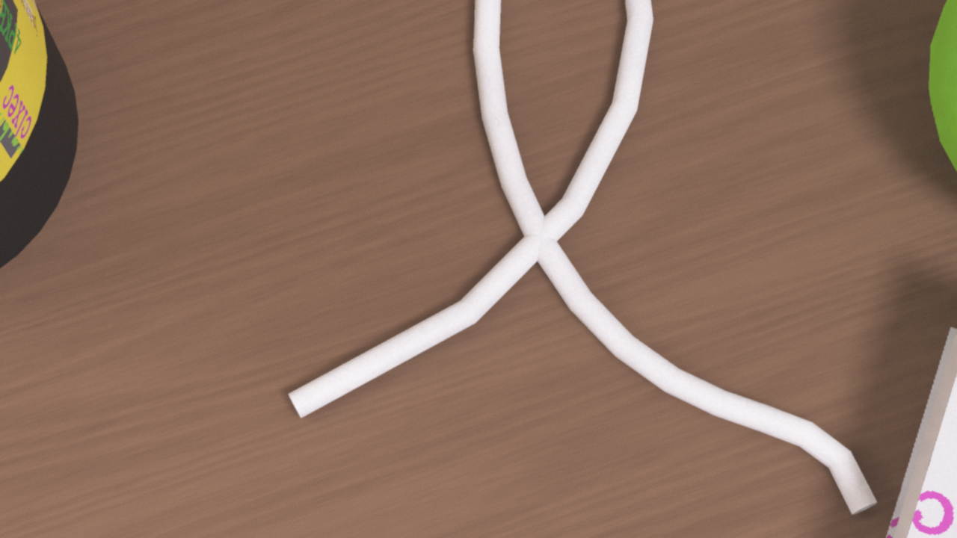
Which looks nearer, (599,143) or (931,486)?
(931,486)

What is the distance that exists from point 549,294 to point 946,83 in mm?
106

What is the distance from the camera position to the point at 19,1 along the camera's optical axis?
44.5 centimetres

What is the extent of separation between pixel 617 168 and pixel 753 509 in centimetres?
9.0

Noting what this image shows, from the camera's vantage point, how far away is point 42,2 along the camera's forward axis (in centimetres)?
52.2

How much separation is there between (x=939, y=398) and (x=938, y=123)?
0.064 meters

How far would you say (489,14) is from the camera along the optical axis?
0.514 m

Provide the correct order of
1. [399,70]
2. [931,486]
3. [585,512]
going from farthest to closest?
[399,70] → [585,512] → [931,486]

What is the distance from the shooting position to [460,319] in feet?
1.612

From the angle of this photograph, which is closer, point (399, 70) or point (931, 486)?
point (931, 486)

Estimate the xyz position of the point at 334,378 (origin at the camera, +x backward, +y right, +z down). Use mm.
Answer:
(-487, -34, 26)

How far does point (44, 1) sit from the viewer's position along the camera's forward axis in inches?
20.54

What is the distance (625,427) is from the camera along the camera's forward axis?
0.490 meters

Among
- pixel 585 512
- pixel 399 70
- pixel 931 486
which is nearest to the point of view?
pixel 931 486

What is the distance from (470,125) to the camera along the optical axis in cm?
51.2

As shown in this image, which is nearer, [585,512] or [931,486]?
[931,486]

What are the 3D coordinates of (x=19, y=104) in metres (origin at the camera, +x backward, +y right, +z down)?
(-0.455, -0.101, -0.036)

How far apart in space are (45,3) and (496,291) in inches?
5.40

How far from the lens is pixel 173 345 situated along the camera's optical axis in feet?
1.626

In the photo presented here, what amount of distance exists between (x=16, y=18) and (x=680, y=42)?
0.168 meters

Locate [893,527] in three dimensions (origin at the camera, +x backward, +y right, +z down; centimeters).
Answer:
(-48.2, 9.7, 6.0)

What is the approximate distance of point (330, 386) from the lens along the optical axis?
0.486 metres

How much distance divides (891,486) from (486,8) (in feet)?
0.500
